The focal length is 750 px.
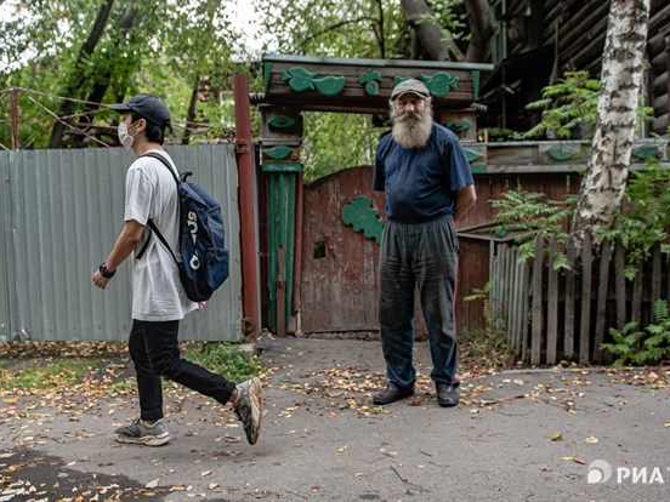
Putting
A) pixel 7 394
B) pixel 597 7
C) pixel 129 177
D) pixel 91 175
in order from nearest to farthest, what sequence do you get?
pixel 129 177
pixel 7 394
pixel 91 175
pixel 597 7

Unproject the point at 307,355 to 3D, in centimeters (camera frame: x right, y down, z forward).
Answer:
(-26, 99, 706)

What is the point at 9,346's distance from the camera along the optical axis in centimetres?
784

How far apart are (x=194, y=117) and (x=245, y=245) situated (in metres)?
15.0

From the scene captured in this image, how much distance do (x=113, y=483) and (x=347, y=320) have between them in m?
4.69

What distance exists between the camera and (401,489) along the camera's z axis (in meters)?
3.50

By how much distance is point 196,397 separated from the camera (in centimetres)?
555

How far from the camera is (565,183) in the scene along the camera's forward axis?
322 inches

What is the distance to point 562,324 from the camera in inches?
249

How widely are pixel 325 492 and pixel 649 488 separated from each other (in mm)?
1471

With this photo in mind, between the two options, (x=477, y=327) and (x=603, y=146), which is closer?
(x=603, y=146)

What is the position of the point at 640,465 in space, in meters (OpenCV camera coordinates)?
(1.50, 1.06, 3.73)

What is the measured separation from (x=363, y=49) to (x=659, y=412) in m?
13.0

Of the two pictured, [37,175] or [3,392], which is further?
[37,175]

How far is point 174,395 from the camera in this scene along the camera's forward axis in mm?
5591

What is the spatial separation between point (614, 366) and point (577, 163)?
2815 millimetres

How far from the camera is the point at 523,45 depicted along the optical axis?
15540mm

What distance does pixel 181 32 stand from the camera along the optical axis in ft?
51.7

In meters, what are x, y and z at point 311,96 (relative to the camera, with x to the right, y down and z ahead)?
(-0.24, -1.58, 7.68)

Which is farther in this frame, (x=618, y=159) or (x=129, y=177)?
(x=618, y=159)

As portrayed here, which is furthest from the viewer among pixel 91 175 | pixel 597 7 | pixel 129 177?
pixel 597 7

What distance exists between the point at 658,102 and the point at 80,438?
9.87m

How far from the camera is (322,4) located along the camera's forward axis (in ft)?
49.3
